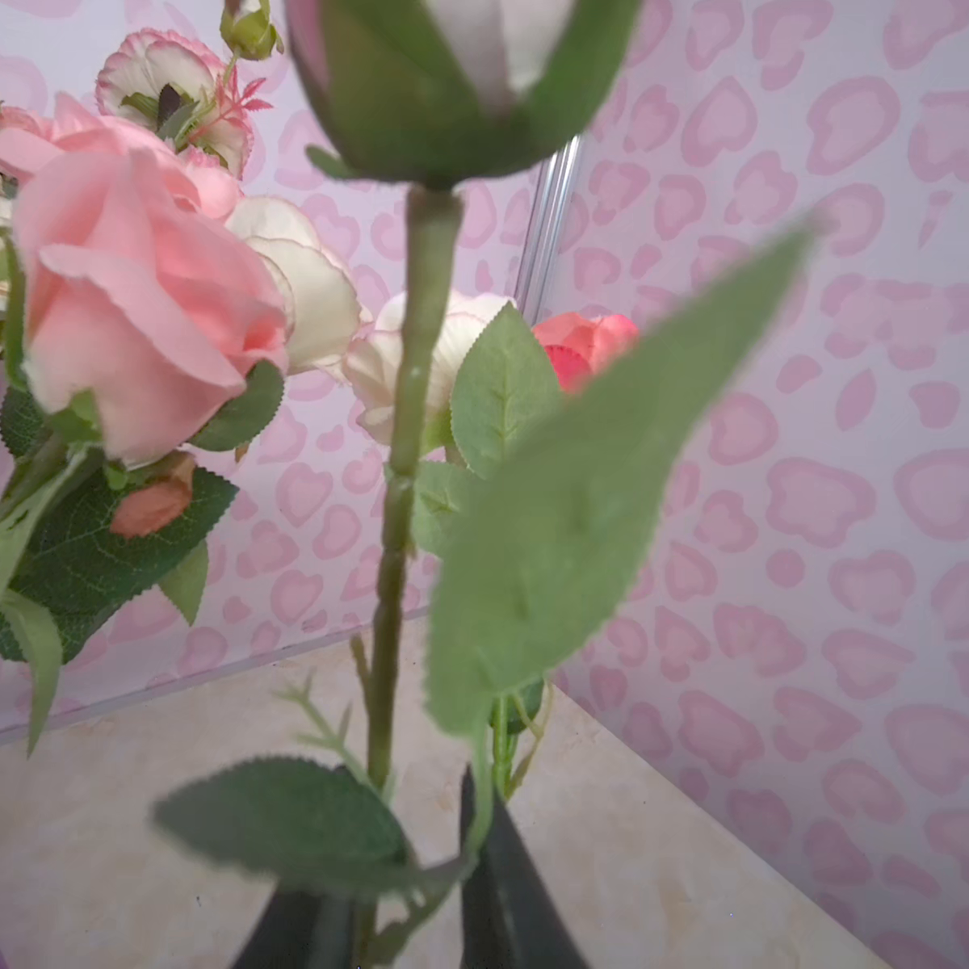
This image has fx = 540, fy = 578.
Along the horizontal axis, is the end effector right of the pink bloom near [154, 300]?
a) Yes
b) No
a
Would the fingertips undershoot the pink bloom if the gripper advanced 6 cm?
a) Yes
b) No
b
